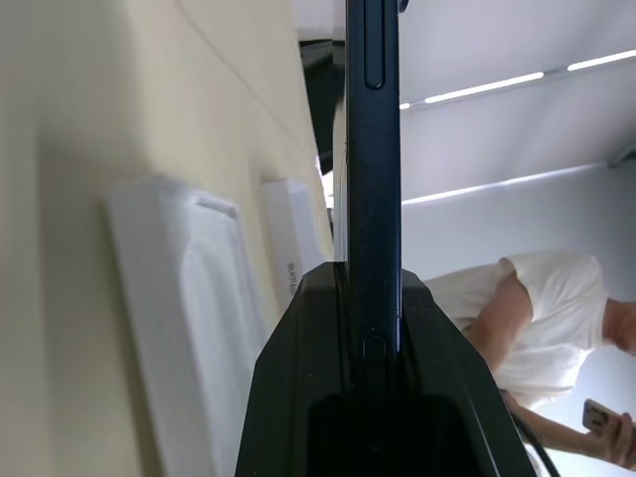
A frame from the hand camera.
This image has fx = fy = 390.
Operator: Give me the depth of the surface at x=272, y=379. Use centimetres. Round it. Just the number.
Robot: 6
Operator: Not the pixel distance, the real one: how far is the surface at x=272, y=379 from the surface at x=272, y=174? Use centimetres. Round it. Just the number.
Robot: 38
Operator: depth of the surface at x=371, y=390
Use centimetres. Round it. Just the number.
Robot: 6
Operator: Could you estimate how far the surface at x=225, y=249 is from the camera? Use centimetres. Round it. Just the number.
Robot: 23
